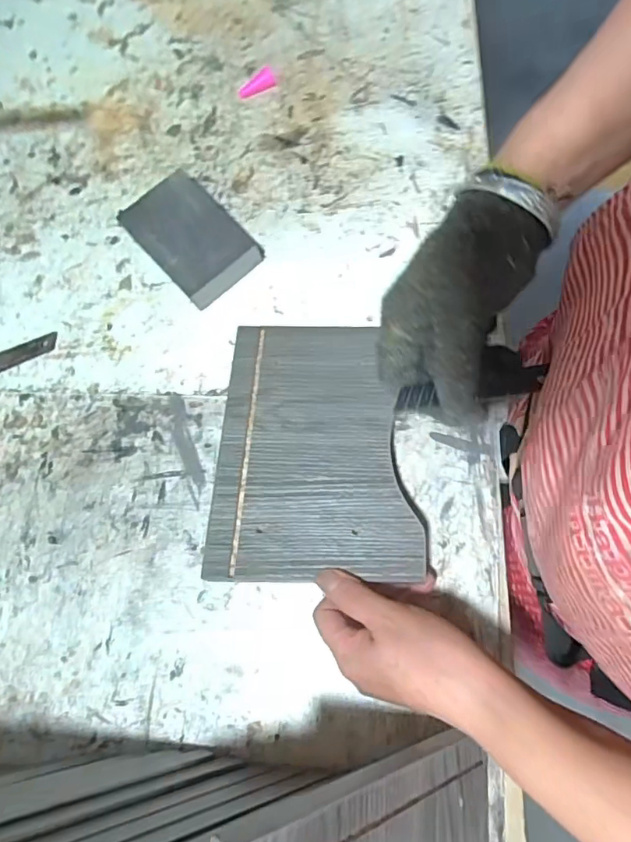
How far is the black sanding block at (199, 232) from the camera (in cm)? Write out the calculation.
Edges: (148, 191), (235, 284)
Actual span ~ 10.5 cm
Apparent span = sqrt((235 - 148)**2 + (284 - 191)**2) = 127 px
Focal length ~ 530 px
Depth = focal length * actual span / apparent span = 530 * 10.5 / 127 = 43.8 cm
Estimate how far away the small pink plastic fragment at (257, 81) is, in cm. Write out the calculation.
Edges: (237, 93), (276, 77)
Actual span ~ 3.8 cm
Apparent span = sqrt((276 - 237)**2 + (93 - 77)**2) = 42 px
Depth = focal length * actual span / apparent span = 530 * 3.8 / 42 = 48.0 cm
